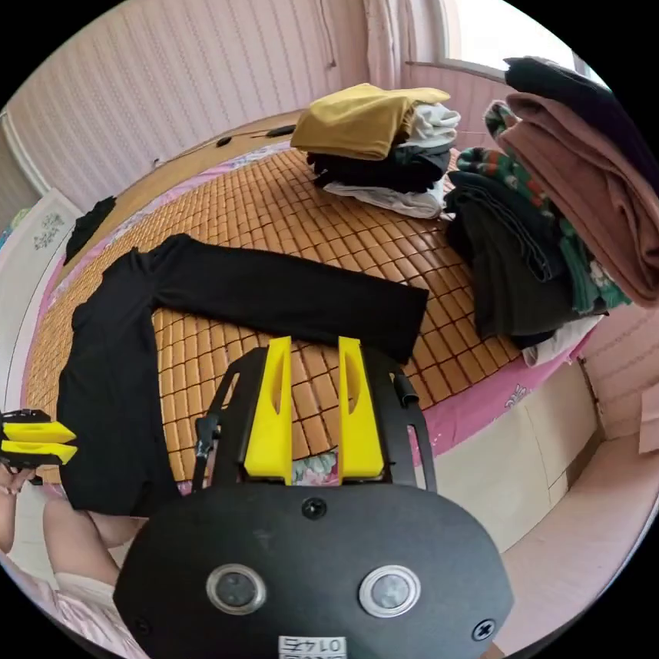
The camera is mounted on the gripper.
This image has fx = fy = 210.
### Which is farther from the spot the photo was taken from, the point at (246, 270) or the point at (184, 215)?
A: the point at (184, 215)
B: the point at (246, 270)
A

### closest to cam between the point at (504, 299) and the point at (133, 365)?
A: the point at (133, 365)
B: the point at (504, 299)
B

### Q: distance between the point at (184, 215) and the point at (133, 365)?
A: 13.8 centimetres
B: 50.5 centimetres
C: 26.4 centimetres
B

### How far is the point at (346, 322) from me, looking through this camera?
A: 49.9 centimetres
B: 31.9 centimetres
B

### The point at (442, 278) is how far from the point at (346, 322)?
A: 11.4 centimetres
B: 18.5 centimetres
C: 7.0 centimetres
B

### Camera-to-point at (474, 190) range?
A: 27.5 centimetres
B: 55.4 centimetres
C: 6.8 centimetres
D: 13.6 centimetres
A

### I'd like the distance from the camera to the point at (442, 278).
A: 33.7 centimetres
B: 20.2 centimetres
A

